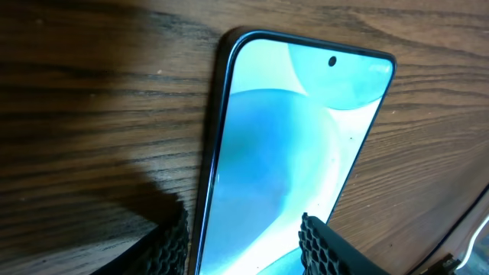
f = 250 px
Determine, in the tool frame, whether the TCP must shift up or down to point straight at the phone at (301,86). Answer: Up.
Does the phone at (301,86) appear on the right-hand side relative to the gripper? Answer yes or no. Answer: yes
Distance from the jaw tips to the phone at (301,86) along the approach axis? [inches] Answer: Roughly 0.5 in.
